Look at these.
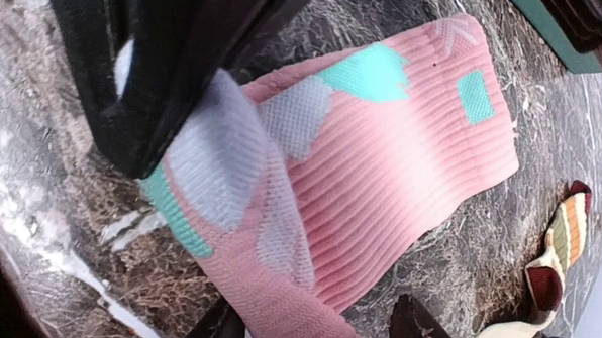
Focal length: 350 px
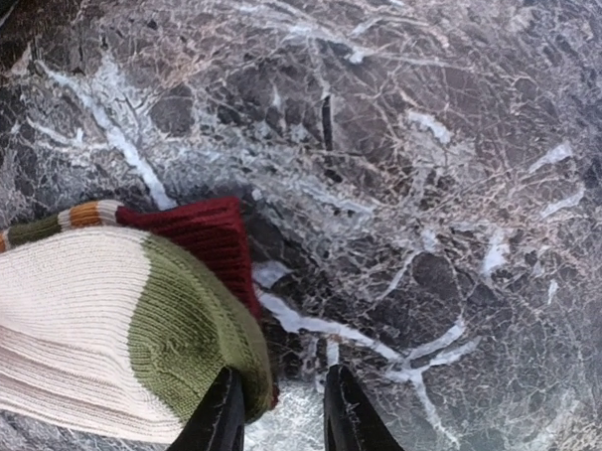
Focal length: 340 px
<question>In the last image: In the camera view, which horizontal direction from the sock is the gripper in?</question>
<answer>right</answer>
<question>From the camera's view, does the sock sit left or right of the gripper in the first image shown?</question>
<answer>right</answer>
